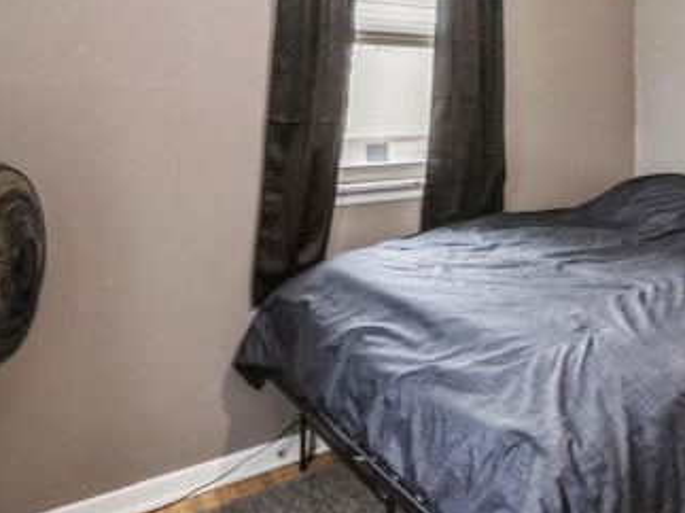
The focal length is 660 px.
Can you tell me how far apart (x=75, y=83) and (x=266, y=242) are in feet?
2.46

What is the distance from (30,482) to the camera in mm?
2193

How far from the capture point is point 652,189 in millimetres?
2609

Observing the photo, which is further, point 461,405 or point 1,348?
point 1,348

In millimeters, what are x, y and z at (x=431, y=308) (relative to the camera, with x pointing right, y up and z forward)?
(234, -127, 1691)

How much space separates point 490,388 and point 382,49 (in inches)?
63.0

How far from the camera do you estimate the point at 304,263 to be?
241 cm

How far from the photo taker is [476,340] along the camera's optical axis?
1498mm

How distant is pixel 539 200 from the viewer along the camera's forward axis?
292cm

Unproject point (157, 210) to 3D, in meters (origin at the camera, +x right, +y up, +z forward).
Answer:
(-0.56, 0.16, 2.21)

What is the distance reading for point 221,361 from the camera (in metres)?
2.39

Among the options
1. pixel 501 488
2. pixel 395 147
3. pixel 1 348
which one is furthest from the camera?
pixel 395 147

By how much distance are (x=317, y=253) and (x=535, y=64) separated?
1.30 metres

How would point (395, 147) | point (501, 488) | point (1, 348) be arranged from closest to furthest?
point (501, 488), point (1, 348), point (395, 147)

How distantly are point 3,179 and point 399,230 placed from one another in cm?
137

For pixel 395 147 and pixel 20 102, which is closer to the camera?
pixel 20 102

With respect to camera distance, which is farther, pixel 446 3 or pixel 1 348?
pixel 446 3

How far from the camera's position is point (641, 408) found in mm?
1178

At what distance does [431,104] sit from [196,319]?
115 centimetres

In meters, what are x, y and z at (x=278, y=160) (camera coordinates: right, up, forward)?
(-0.20, 0.34, 2.29)

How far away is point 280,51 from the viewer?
2.22 m

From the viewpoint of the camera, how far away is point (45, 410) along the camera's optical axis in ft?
7.14

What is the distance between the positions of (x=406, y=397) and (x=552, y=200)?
178 cm
